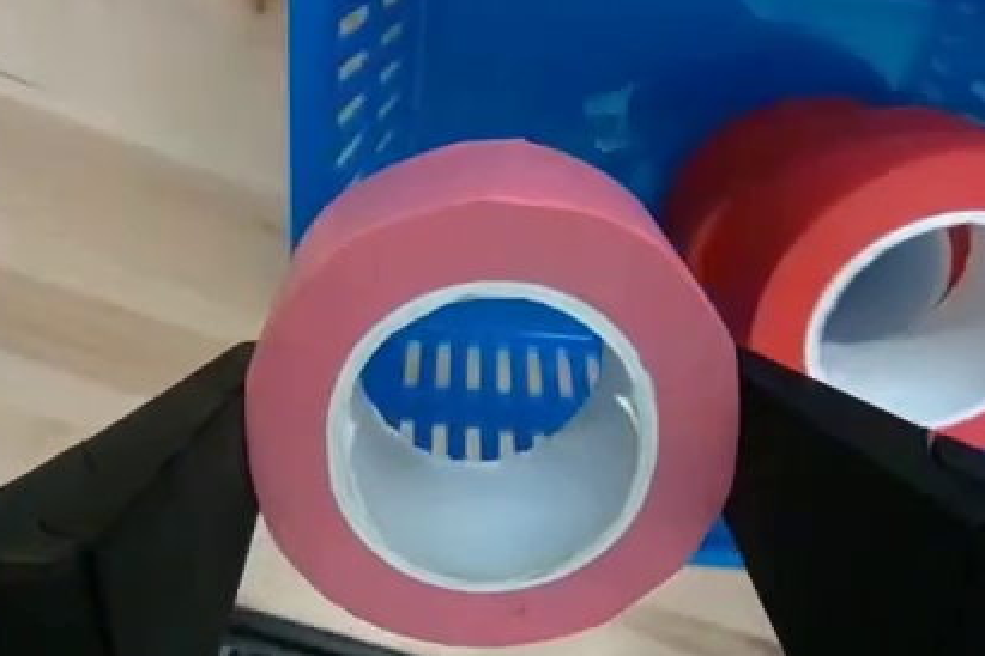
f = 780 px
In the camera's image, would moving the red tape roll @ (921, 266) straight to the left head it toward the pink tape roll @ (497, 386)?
yes

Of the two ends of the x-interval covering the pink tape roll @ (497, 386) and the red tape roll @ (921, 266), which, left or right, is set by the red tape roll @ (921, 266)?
right

